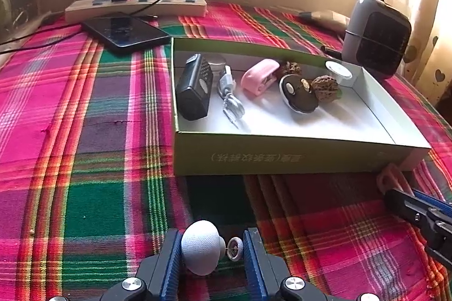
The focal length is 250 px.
Operator: In a mirror-image copy of the picture, is the white ball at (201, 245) farther right than the phone?
Robot: no
Operator: Viewing this photo on a small screen that starts at the top and scrolls down, which of the phone or the white ball comes into view first?
Robot: the phone
Operator: If this photo were flipped top-to-bottom, would the white ball be to the left or right of the phone?
Robot: right
Operator: If a function returns true when its first argument is farther from the camera, does `check(the phone, the white ball)` return true?
Robot: yes
